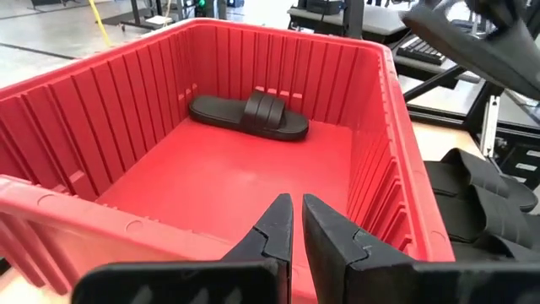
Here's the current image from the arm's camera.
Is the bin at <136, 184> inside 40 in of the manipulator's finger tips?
yes
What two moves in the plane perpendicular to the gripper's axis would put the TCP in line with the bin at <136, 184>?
left 9.5 in, down 5.8 in
